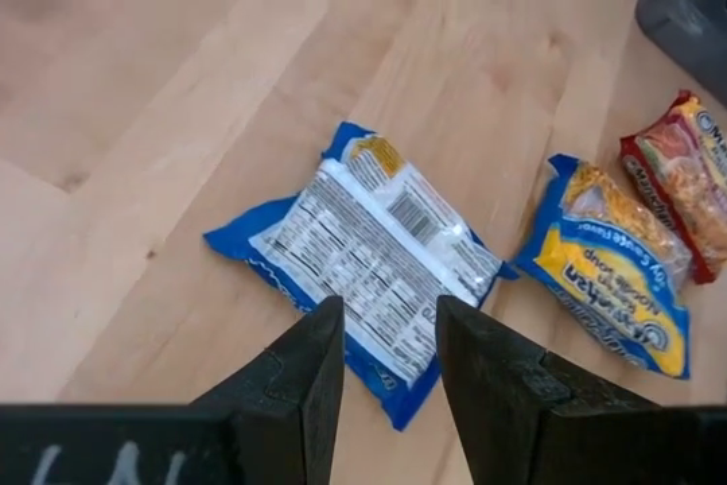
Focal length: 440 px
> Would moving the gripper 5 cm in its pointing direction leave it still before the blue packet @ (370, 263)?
Yes.
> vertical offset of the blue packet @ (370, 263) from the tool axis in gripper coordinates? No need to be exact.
Down: 3 cm.
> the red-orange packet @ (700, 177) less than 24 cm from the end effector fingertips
No.
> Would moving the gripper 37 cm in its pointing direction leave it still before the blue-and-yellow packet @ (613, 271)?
No.
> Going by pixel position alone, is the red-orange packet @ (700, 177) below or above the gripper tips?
Above.
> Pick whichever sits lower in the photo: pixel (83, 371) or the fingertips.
Pixel (83, 371).
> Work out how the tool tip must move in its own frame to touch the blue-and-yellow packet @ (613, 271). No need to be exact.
Right: 16 cm; down: 5 cm; forward: 16 cm.
